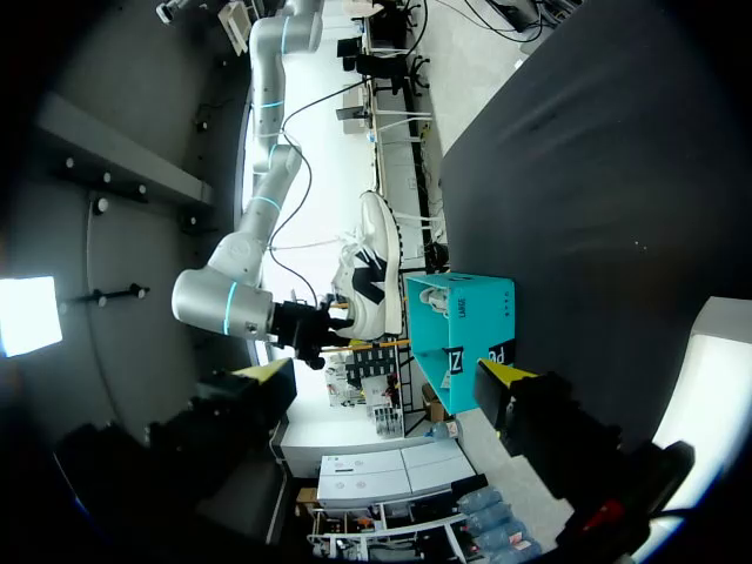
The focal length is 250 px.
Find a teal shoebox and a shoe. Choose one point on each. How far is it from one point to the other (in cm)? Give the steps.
Teal shoebox: at (476, 326), depth ≈ 46.0 cm
Shoe: at (367, 279), depth ≈ 44.4 cm
Offset across the image ≈ 23.3 cm
Depth offset = 46.0 - 44.4 = 1.6 cm
Total distance = √(offset across the image² + depth offset²) = √(23.3² + 1.6²) = 23.4 cm
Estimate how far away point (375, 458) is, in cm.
261.3
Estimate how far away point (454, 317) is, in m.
0.454
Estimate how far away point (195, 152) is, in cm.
242.7
